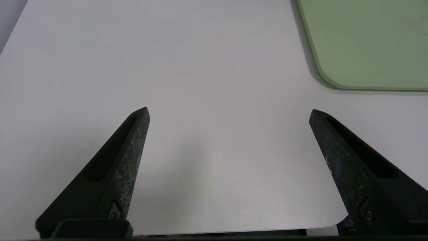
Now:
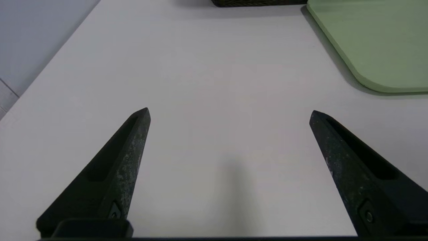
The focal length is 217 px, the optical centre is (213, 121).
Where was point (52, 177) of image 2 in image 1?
[50, 154]
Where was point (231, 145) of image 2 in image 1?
[206, 130]
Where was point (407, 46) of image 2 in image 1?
[371, 40]
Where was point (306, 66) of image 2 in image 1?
[280, 54]
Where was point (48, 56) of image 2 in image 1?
[13, 13]
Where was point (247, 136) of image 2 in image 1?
[220, 123]
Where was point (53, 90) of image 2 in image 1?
[30, 61]
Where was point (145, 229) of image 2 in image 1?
[136, 198]
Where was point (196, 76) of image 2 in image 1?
[178, 55]
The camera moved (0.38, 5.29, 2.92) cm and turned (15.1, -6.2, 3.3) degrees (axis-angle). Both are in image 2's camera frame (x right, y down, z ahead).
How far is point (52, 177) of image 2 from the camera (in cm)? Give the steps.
In image 1: (50, 154)
Lens distortion: small
Corrected for the turn = (50, 154) rotated by (-15.1, 6.2, -3.3) degrees = (77, 221)
Shift in y = 221 - 177 = 44 px
Pixels from centre = 221 - 121 = 100 px
Depth = (focal length · move down - pixels from centre · move ahead) / shift = (217 · 5.29 - 100 · 2.92) / 44 = (1147.93 - 292) / 44 = 855.93 / 44 = 19.5 cm
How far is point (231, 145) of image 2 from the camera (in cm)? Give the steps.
In image 1: (206, 130)
Lens distortion: small
Corrected for the turn = (206, 130) rotated by (-15.1, 6.2, -3.3) degrees = (232, 189)
Shift in y = 189 - 145 = 44 px
Pixels from centre = 189 - 121 = 68 px
Depth = (focal length · move down - pixels from centre · move ahead) / shift = (217 · 5.29 - 68 · 2.92) / 44 = (1147.93 - 198.56) / 44 = 949.37 / 44 = 21.6 cm
